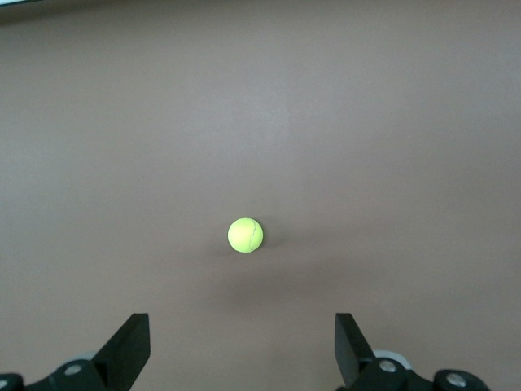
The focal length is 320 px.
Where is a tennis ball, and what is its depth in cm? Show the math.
Location: (245, 232)
Endpoints: (245, 217), (245, 252)
Size in pixels = 252 − 217 = 35 px
Physical size ≈ 6.5 cm
Depth = focal length × physical size / size in pixels = 320 × 6.5 / 35 = 59.4 cm
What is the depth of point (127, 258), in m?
0.646
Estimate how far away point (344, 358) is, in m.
0.139
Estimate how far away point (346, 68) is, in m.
0.594
